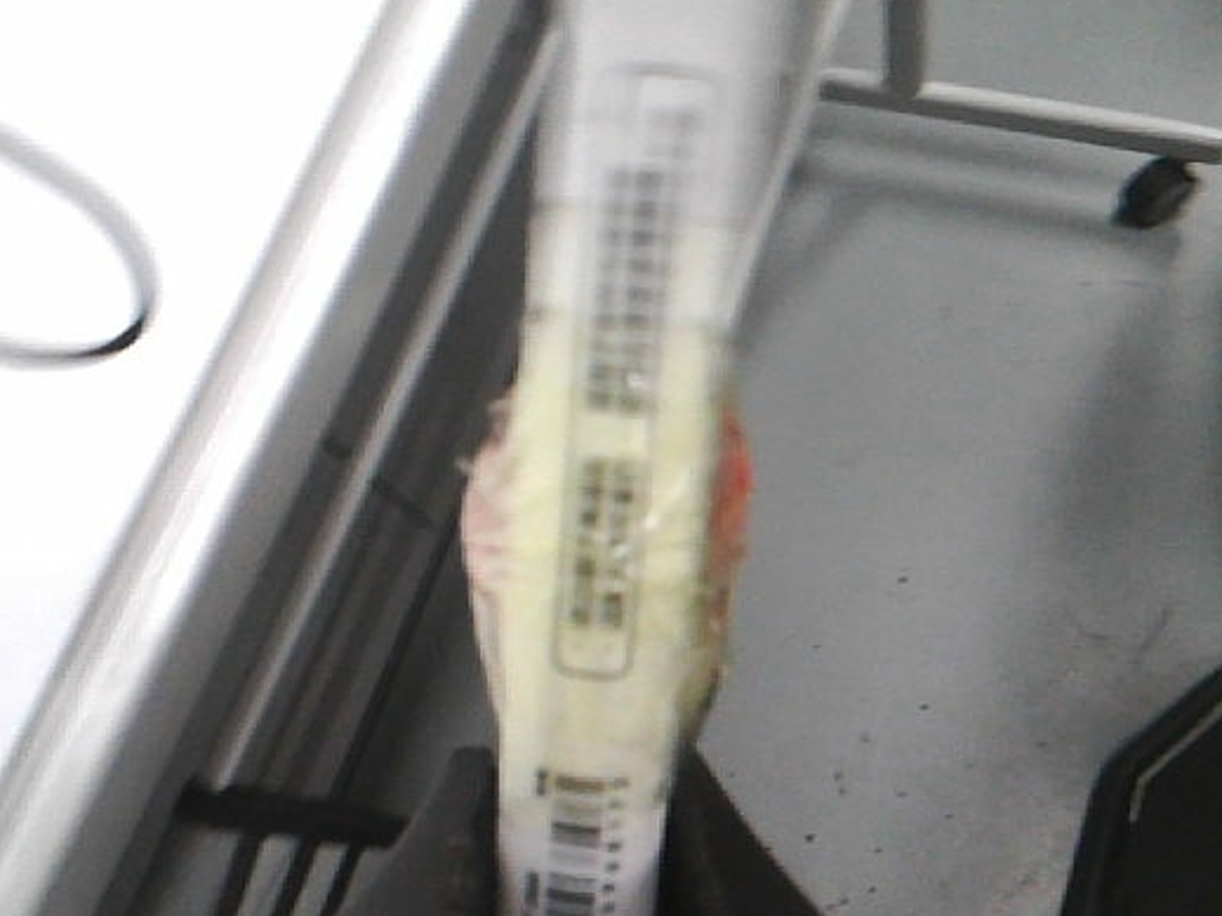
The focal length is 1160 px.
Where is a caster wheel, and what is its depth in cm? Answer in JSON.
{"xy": [1154, 196], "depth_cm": 107.0}
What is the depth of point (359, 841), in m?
0.448
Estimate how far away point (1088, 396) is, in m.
1.047
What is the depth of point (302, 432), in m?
0.280
